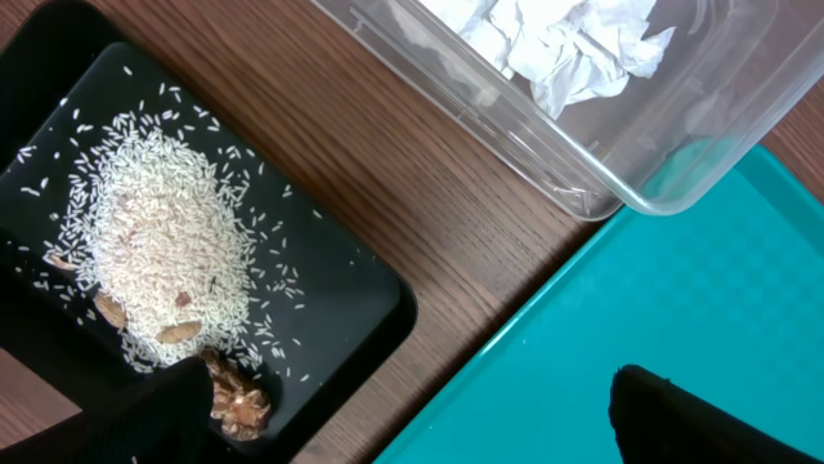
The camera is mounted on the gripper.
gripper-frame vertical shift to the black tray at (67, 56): up: 5.8 cm
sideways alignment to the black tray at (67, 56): left: 20.9 cm
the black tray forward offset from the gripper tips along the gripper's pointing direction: 20.1 cm
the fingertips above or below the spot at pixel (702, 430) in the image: above
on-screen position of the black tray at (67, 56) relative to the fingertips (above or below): above
